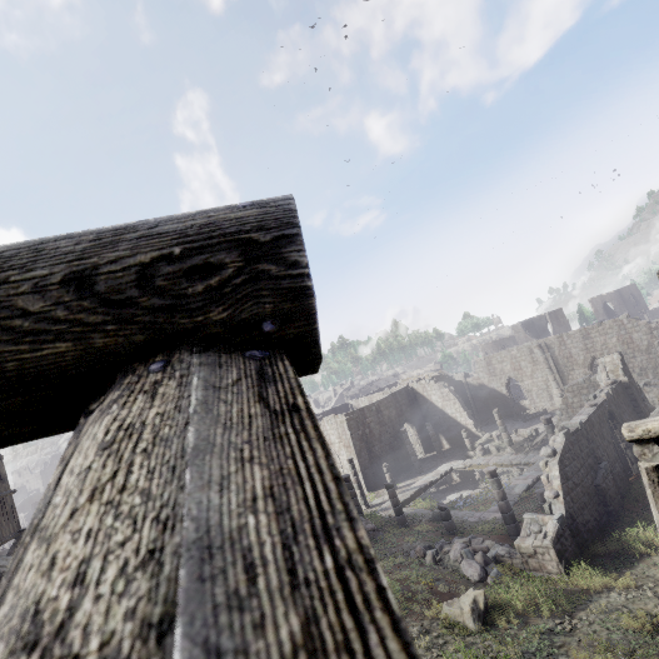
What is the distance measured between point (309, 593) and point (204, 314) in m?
0.51

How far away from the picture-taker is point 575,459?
58.7ft

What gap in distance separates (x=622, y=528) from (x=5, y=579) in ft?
71.5

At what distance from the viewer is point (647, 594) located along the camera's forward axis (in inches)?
494

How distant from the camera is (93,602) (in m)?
0.33

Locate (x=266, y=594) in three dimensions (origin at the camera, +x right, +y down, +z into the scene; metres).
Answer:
(-0.05, 0.21, 0.33)

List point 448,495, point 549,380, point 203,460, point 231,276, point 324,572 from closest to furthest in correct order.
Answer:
point 324,572 < point 203,460 < point 231,276 < point 448,495 < point 549,380

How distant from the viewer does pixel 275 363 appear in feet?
2.39

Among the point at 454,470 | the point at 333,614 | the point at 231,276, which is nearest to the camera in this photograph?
the point at 333,614

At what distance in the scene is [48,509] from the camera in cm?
48

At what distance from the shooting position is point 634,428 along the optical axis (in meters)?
9.58

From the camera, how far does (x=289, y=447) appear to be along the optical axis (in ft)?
1.67

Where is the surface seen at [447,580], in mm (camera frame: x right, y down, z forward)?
(4204, 9114, 15119)

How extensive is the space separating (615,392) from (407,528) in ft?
45.4

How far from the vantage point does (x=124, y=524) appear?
1.28 ft

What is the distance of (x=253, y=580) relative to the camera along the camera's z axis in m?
0.34

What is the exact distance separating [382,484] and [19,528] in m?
28.1

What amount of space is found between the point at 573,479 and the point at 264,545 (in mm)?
20417

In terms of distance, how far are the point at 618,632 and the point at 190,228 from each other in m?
14.9

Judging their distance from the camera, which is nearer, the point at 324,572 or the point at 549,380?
the point at 324,572

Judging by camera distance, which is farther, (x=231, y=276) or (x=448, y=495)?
(x=448, y=495)

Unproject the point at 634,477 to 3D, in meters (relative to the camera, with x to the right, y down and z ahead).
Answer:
(15.46, 7.49, 21.65)

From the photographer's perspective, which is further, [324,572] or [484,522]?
[484,522]
